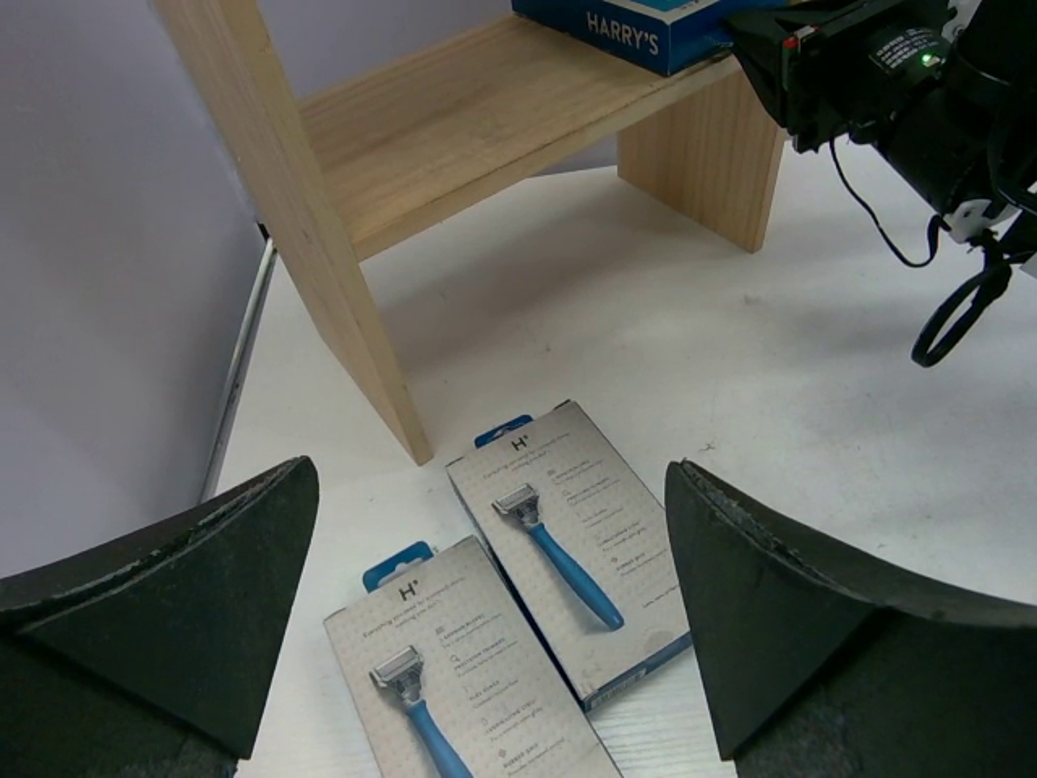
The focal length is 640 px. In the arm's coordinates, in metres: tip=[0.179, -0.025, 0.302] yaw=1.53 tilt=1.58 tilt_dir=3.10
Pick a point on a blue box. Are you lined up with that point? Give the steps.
Blue box: pixel (665, 36)
Spot straight below the gripper: (566, 731)
Gap right in the image ≈ 0.092 m
Gap up in the image ≈ 0.362 m
Image right, in the arm's axes = (cos(yaw), sin(yaw)) = (cos(1.53), sin(1.53)) = (0.041, 0.999)
Image up, in the arm's axes = (-sin(yaw), cos(yaw)) = (-0.999, 0.041)
Move = gap right * image right + gap up * image up = 0.092 * (0.041, 0.999) + 0.362 * (-0.999, 0.041) = (-0.358, 0.107) m
New position = tip + move = (0.179, -0.025) + (-0.358, 0.107) = (-0.179, 0.082) m
Length of the move = sqrt((-0.358)^2 + 0.107^2) = 0.374 m
Lined up (within 0.02 m)? 0.374 >= 0.02, so no
